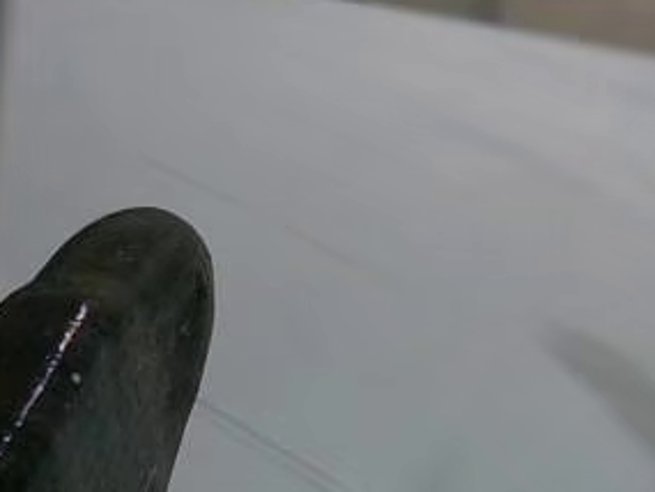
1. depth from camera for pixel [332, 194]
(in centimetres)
approximately 40.3 centimetres
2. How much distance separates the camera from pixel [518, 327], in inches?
approximately 12.8 inches
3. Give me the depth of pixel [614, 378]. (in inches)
approximately 12.0 inches
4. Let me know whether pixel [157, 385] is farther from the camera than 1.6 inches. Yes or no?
yes
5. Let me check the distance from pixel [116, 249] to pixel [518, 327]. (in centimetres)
approximately 25.1 centimetres
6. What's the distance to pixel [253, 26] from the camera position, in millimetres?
approximately 661 millimetres
